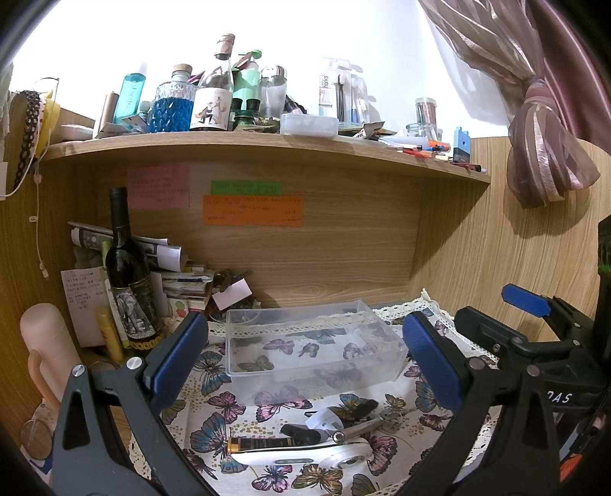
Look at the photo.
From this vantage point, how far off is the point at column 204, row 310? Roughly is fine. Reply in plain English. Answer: The point at column 204, row 310 is at a depth of 38 centimeters.
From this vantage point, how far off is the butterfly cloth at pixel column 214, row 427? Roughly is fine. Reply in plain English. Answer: The butterfly cloth at pixel column 214, row 427 is at a depth of 21 centimeters.
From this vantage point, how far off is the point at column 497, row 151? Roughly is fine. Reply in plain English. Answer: The point at column 497, row 151 is at a depth of 31 centimeters.
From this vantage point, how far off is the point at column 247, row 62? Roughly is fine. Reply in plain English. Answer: The point at column 247, row 62 is at a depth of 32 centimeters.
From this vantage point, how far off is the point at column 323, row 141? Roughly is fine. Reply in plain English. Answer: The point at column 323, row 141 is at a depth of 25 centimeters.
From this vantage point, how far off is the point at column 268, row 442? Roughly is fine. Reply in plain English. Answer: The point at column 268, row 442 is at a depth of 20 centimeters.
